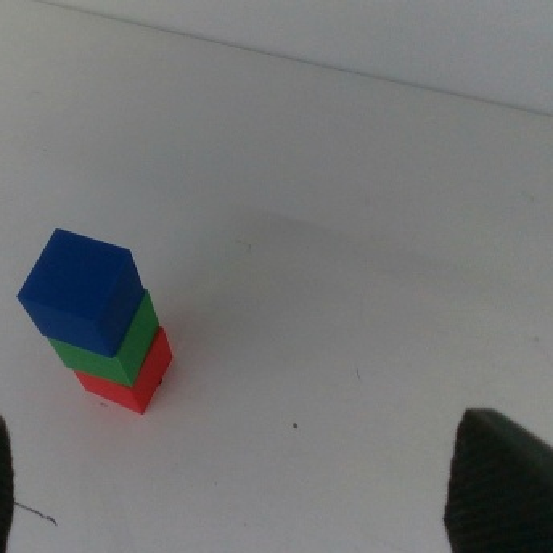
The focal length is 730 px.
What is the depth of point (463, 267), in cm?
56.0
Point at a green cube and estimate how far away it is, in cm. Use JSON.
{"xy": [116, 368], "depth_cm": 45.6}
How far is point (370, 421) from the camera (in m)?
0.503
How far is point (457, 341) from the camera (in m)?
0.528
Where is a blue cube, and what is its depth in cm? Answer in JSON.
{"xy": [81, 294], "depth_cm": 40.9}
